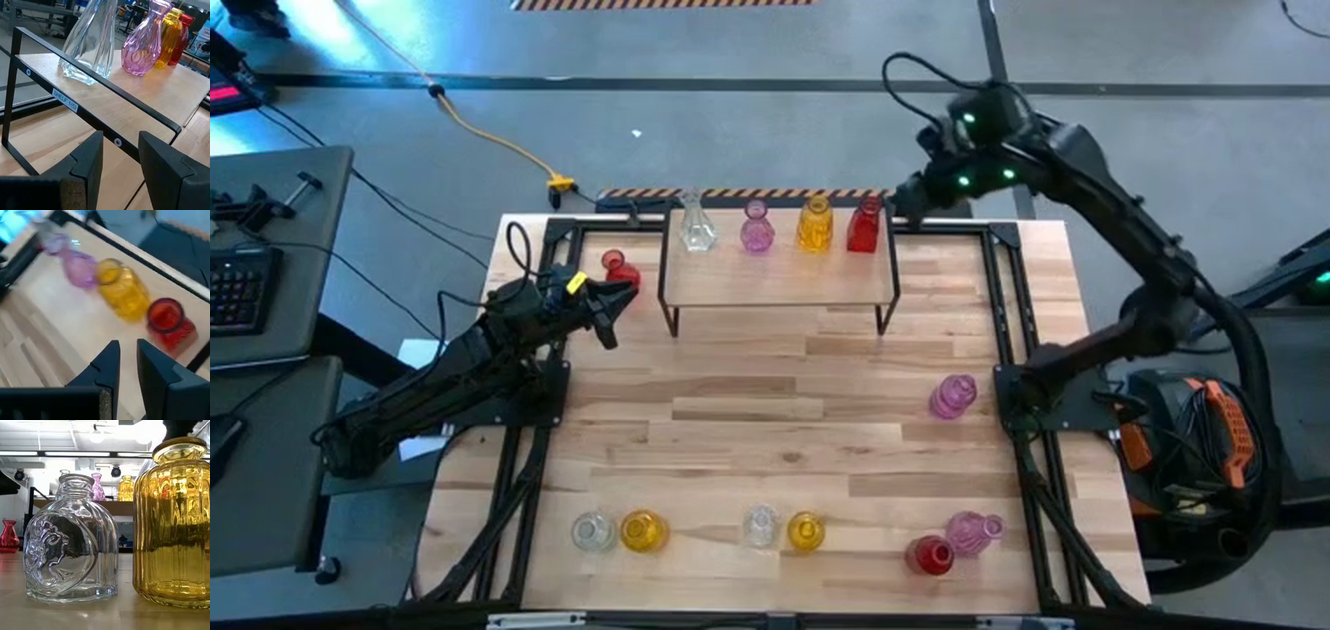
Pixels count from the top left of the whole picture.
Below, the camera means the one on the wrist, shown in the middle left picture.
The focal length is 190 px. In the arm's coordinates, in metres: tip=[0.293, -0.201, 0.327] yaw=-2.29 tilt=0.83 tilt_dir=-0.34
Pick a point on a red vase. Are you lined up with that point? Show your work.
Red vase: pixel (170, 323)
Spot straight below the gripper: (175, 381)
Gap right in the image: about 0.016 m (measured parallel to the ground, though from here the point appears left of the landing spot)
Gap up in the image: about 0.062 m
Image right, in the arm's axes = (cos(yaw), sin(yaw)) = (cos(-2.29), sin(-2.29)) = (-0.659, -0.752)
Image up, in the arm's axes = (-sin(yaw), cos(yaw)) = (0.752, -0.659)
Move = gap right * image right + gap up * image up = 0.016 * (-0.659, -0.752) + 0.062 * (0.752, -0.659) = (0.036, -0.053) m
New position = tip + move = (0.293, -0.201) + (0.036, -0.053) = (0.329, -0.254) m
Distance to move = sqrt(0.036^2 + (-0.053)^2) = 0.064 m
Lined up (within 0.02 m)? 0.064 >= 0.02, so no
